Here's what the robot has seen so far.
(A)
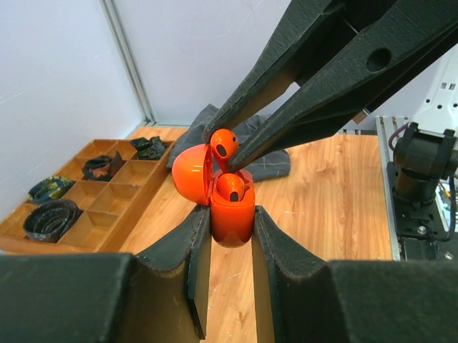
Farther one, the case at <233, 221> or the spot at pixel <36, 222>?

the spot at pixel <36, 222>

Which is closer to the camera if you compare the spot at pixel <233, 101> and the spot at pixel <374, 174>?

the spot at pixel <233, 101>

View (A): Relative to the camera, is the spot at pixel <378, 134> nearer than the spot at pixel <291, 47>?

no

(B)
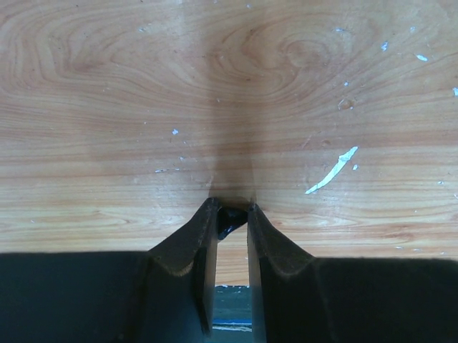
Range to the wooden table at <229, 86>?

about 105 mm

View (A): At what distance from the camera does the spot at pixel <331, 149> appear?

about 676 mm

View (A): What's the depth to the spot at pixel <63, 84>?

about 687 mm

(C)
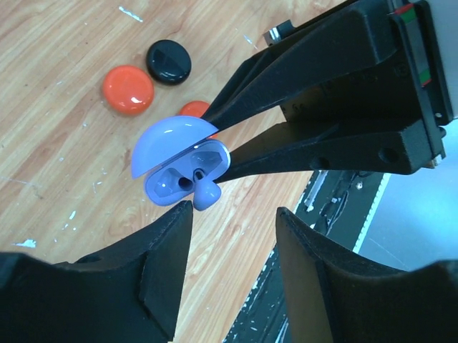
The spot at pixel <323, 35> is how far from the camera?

about 104 mm

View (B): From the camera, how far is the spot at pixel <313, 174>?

about 132 mm

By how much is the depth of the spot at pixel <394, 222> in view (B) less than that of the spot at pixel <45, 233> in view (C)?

103 mm

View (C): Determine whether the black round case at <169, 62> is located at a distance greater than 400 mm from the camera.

no

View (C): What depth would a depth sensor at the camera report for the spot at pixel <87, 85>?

about 277 mm

